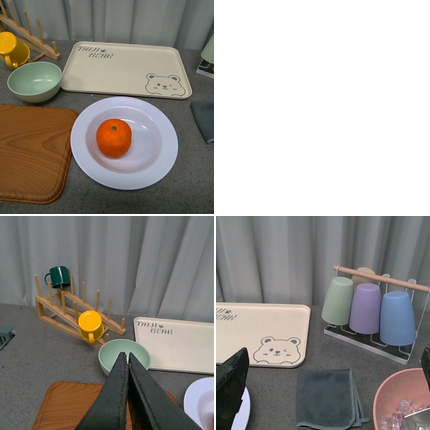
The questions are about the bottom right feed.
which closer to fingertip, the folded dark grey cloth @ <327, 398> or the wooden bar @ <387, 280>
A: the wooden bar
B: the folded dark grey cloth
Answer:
B
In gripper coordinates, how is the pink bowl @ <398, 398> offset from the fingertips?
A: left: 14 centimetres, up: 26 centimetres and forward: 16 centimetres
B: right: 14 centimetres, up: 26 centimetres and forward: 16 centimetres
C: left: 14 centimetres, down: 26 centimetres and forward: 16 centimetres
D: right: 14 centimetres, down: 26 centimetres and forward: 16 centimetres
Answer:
D
